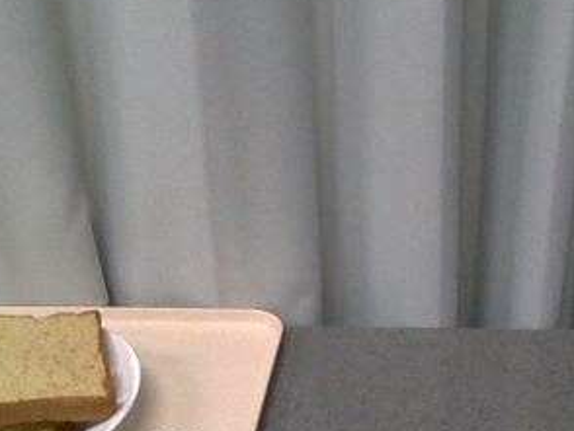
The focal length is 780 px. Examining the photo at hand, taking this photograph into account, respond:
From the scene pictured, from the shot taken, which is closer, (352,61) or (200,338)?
(352,61)

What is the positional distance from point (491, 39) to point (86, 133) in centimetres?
33.1

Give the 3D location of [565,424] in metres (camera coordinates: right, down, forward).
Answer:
(0.203, 0.152, 0.538)

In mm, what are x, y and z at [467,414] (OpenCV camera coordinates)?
(134, 148, 558)

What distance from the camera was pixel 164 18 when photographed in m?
0.594

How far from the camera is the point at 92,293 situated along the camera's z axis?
71.3 cm

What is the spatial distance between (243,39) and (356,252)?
0.643 feet

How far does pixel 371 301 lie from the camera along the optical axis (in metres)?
0.684

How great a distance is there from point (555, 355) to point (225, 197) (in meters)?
0.304

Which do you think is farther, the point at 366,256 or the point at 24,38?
the point at 366,256

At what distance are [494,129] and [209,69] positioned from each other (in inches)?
8.98

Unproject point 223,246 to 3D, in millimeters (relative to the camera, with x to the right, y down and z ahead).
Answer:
(-52, 28, 667)

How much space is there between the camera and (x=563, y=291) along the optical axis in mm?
663

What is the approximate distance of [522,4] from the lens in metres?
0.590

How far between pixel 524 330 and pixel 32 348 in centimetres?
40.3

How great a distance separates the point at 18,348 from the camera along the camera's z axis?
533mm

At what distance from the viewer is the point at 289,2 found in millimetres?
594

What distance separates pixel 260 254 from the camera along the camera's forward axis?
670mm

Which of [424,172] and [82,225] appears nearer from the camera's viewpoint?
[424,172]

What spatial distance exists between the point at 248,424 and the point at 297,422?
36 millimetres

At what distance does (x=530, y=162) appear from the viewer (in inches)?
24.37
